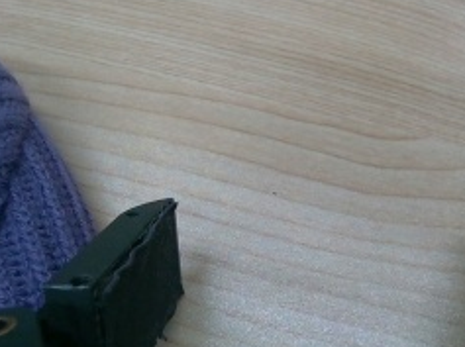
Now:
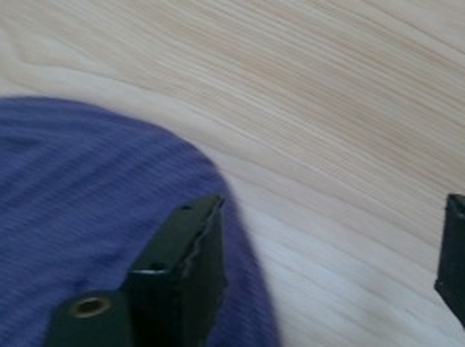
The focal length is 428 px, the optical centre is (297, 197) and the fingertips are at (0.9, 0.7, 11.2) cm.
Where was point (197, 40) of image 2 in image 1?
out of view
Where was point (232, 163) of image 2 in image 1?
[41, 82]
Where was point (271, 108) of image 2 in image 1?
[92, 24]
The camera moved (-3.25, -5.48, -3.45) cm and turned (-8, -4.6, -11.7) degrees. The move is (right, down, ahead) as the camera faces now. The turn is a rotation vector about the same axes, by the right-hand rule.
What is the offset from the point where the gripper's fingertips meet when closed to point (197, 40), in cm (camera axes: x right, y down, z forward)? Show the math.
In image 1: out of view, so can't triangulate
Depth ≈ 18.5 cm
Right of the camera = (x - centre x) · depth / focal length = (197 - 297) · 18.5 / 428 = -4.3 cm
Down from the camera = (y - centre y) · depth / focal length = (40 - 197) · 18.5 / 428 = -6.8 cm
Offset = (right, down, depth) - fingertips = (-4.3, -6.8, 18.5) - (0.9, 0.7, 11.2) = (-5.2, -7.5, 7.3) cm
Would closing now pinch that exact spot? no
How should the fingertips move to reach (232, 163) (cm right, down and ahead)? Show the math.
In image 1: (41, 82)
Lens distortion: small
Corrected for the turn = (41, 82) rotated by (8, 4.6, 11.7) degrees = (107, -26)
Parallax in y = -26 - 163 = -189 px
Pixels from centre = -26 - 197 = -223 px
Depth = (focal length · move down - pixels from centre · move ahead) / parallax = (428 · (-5.48) - (-223) · (-3.45)) / (-189) = (-2345.44 - 769.35) / (-189) = -3114.79 / (-189) = 16.5 cm
Right of the camera = (x - centre x) · depth / focal length = (232 - 297) · 16.5 / 428 = -2.5 cm
Down from the camera = (y - centre y) · depth / focal length = (163 - 197) · 16.5 / 428 = -1.3 cm
Offset = (right, down, depth) - fingertips = (-2.5, -1.3, 16.5) - (0.9, 0.7, 11.2) = (-3.4, -2.0, 5.3) cm
Would closing now pinch that exact spot? no
